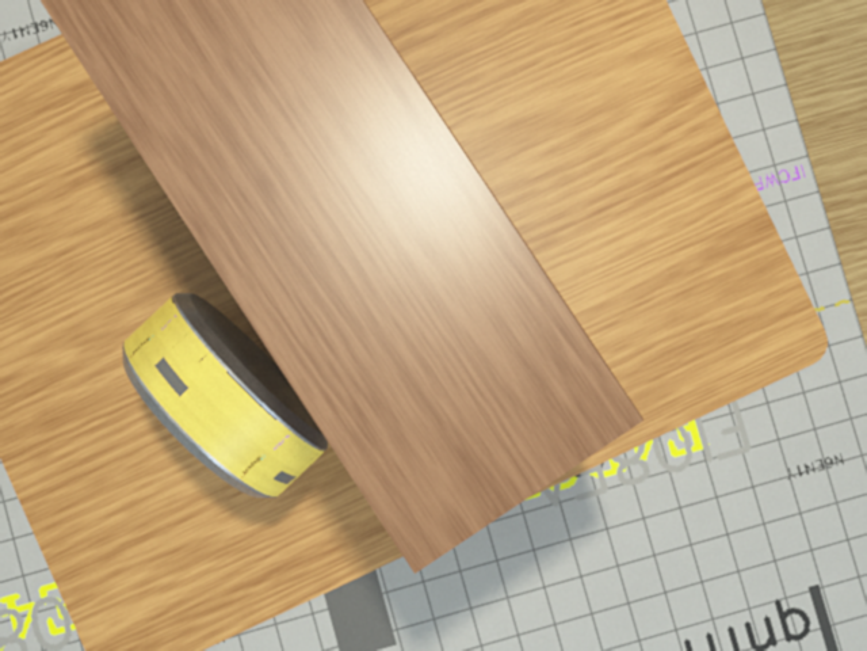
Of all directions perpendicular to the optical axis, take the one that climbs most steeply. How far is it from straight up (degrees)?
87
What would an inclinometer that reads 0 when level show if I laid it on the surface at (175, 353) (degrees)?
27
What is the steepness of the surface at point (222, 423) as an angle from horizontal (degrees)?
15
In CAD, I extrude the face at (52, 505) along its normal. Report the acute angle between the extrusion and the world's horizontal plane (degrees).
90
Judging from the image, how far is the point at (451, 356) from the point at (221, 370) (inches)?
4
